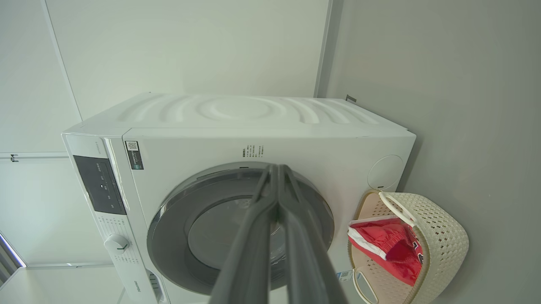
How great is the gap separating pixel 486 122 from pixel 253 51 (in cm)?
81.7

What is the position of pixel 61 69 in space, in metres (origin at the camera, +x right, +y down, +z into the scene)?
(-0.869, -0.417, 0.828)

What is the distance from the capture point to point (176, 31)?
32.60 inches

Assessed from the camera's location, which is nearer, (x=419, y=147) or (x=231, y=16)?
(x=419, y=147)

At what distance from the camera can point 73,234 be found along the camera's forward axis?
3.860 feet

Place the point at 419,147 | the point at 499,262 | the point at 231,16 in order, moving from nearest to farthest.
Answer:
the point at 499,262, the point at 419,147, the point at 231,16

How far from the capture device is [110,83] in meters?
0.875

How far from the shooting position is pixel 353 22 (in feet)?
2.691

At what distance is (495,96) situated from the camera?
35.1cm

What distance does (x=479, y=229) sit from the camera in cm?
37.3

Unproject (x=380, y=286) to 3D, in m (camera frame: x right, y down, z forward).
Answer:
(0.284, 0.299, 0.524)

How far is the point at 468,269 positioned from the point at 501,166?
0.208 m

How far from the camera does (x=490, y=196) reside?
358 mm

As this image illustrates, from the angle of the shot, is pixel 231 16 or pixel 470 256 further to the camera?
pixel 231 16

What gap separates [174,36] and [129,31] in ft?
0.565

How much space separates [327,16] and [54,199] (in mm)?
1626

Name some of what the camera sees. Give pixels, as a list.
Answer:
- cream basket (440,240)
- white washing machine (253,126)
- red clothes (380,245)

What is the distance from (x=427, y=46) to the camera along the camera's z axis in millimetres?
486
